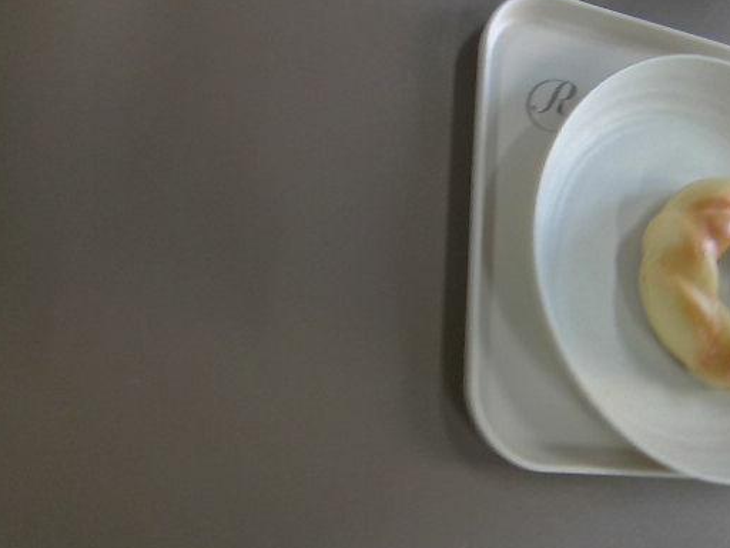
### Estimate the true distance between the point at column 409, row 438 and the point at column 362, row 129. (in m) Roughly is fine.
0.12 m

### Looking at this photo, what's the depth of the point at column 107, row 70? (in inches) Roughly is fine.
9 in

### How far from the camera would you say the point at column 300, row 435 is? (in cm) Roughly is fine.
24 cm

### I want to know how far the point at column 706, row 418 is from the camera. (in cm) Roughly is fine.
30 cm

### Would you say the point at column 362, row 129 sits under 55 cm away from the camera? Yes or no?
yes

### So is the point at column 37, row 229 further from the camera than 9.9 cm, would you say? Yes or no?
yes

